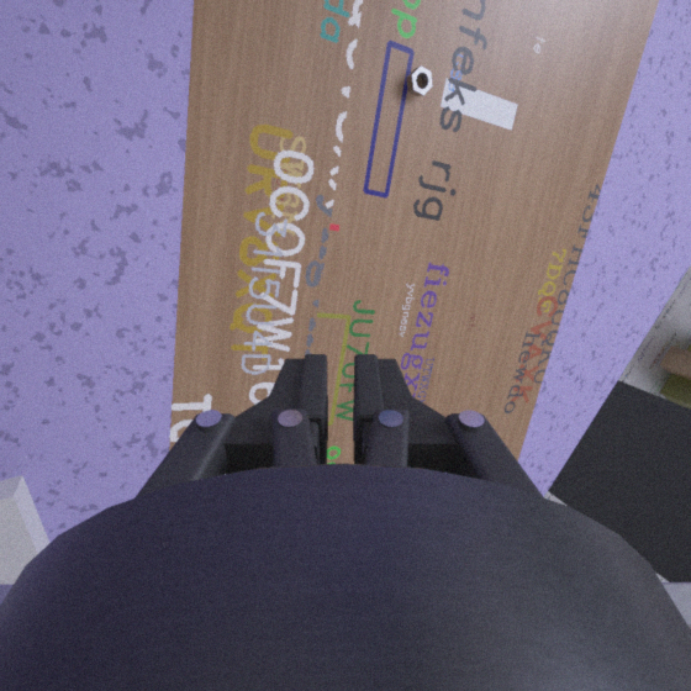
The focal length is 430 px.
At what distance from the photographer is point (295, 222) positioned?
0.833 ft

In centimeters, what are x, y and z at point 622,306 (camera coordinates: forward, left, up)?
(40.2, -25.9, 3.6)

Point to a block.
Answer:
(17,529)

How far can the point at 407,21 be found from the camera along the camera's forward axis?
24.4 cm

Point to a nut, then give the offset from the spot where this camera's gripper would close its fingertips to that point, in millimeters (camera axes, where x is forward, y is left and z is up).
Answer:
(425, 82), offset (148, -49, 169)

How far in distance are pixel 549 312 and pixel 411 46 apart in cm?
23.0

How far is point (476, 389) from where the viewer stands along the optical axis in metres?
0.359

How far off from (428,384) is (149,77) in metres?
0.259

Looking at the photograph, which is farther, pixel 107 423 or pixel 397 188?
pixel 397 188

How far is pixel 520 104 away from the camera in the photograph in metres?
0.290

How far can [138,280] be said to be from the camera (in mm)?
230

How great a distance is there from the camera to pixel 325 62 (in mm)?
233

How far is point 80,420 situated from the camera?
0.241m

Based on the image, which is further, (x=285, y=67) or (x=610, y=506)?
(x=610, y=506)

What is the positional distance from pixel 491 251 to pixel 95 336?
0.267 meters

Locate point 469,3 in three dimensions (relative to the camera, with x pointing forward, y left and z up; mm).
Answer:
(255, -74, 203)

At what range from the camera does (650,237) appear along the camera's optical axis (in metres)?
0.387

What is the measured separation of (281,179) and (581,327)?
0.299 meters

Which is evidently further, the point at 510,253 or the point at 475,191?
the point at 510,253
